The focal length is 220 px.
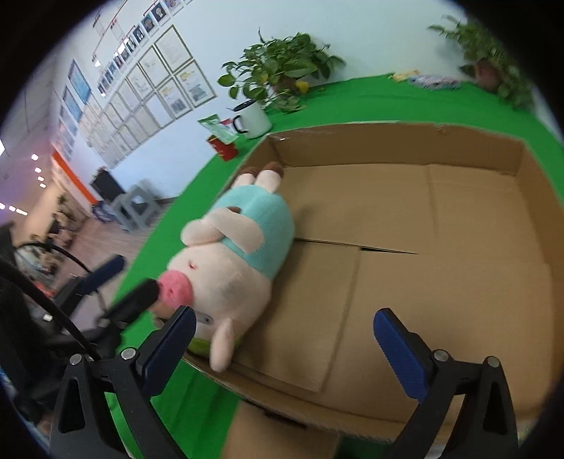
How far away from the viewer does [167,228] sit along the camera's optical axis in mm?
465

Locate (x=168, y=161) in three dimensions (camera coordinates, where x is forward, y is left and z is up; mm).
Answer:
(1767, 1110, 797)

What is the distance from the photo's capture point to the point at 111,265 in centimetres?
15.9

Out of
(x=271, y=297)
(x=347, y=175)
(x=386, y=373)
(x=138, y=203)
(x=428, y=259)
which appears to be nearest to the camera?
(x=386, y=373)

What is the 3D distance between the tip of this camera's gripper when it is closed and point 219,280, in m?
0.06

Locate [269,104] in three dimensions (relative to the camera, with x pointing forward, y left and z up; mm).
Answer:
(743, 56, 562)

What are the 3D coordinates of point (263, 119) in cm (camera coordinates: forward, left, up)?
(56.8, 6.0, 37.2)

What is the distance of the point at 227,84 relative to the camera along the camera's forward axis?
25.68 inches

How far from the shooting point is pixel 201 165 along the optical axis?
1688mm

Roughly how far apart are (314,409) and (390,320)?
104mm

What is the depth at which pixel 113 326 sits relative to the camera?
98 millimetres

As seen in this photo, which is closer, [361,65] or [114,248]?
[361,65]

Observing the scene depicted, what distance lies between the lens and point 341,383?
15.4 centimetres

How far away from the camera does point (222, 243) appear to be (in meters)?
0.18

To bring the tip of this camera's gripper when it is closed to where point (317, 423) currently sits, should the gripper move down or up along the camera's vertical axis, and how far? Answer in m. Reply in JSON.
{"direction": "down", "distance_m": 0.071}

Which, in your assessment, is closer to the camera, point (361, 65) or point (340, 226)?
point (340, 226)

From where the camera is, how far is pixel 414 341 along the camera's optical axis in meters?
0.07

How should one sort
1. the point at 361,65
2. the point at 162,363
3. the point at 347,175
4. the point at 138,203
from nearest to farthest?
the point at 162,363 → the point at 347,175 → the point at 361,65 → the point at 138,203

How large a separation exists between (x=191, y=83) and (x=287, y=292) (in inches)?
58.20

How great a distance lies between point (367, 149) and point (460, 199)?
15.8 centimetres

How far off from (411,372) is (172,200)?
2.75 metres

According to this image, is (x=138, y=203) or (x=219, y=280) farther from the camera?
(x=138, y=203)

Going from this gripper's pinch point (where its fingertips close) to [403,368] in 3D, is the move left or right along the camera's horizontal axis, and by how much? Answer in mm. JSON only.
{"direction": "right", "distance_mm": 49}

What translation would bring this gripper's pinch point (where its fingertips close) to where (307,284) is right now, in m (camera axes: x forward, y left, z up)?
(0.100, -0.024, -0.007)

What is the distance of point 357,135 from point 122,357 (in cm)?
35.1

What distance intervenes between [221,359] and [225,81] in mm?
880

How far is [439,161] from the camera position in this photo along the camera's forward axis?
24.5 cm
